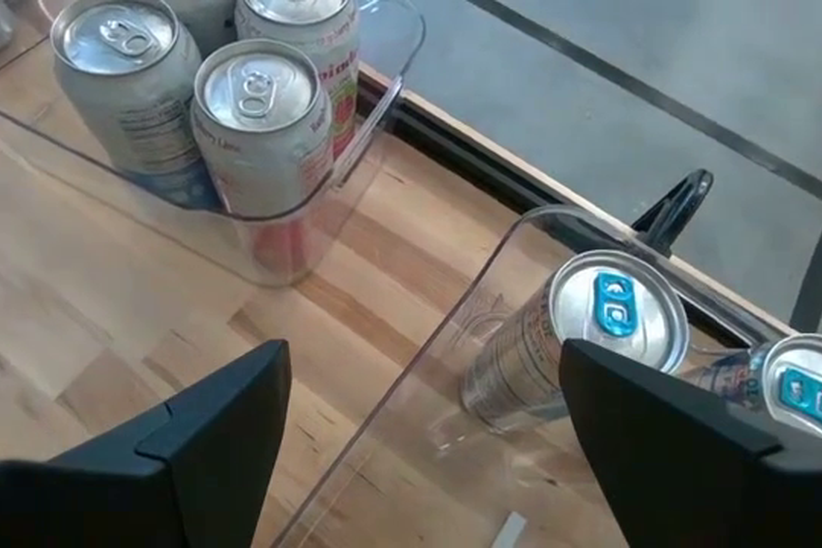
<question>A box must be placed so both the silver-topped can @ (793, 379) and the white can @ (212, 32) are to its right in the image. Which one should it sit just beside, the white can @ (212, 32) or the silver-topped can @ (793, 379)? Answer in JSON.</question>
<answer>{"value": "the white can"}</answer>
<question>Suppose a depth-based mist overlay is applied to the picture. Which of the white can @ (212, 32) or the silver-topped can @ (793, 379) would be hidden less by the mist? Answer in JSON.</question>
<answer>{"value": "the silver-topped can"}</answer>
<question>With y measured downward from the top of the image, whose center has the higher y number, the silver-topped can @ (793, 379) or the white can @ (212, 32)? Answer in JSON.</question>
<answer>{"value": "the silver-topped can"}</answer>
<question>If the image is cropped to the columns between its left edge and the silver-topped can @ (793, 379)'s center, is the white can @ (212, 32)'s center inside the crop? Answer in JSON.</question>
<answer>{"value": "yes"}</answer>
